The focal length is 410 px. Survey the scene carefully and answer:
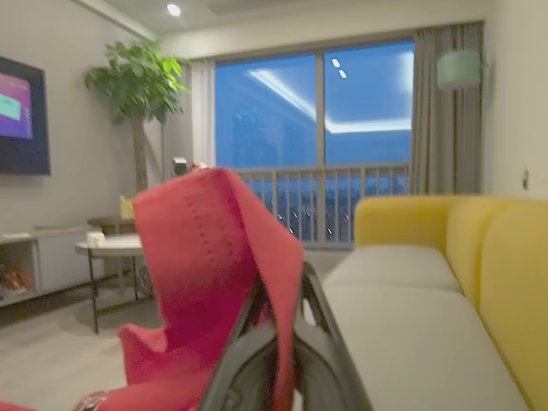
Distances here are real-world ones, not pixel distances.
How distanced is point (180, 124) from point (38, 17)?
1392 mm

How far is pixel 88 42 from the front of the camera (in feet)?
9.811

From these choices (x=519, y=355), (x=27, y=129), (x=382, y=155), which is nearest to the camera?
(x=519, y=355)

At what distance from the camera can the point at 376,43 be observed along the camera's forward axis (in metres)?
3.307

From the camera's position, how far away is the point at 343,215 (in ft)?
11.337

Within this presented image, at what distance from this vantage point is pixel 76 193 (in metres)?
2.868

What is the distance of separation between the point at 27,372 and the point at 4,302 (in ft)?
2.189

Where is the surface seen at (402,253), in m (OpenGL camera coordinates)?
(0.677, -0.250, -2.158)

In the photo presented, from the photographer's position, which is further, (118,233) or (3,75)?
(118,233)

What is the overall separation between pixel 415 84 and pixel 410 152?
1.691 ft

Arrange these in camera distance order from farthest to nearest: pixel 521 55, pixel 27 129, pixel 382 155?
1. pixel 382 155
2. pixel 27 129
3. pixel 521 55

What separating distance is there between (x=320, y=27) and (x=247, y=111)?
37.65 inches

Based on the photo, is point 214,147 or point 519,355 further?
point 214,147

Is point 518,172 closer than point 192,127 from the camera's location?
Yes

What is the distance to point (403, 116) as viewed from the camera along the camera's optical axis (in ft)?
10.788

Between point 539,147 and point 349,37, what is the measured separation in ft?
6.394

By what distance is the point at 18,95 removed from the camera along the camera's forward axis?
239.8 cm

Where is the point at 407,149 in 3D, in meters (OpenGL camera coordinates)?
(1.065, 0.449, -3.280)

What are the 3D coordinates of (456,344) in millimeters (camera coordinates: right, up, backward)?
(402, -307, -905)

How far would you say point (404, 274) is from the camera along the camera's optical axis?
1.670 metres

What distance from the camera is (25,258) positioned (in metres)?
2.290

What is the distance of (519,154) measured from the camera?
2017 mm

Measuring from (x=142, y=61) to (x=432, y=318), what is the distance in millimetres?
2728
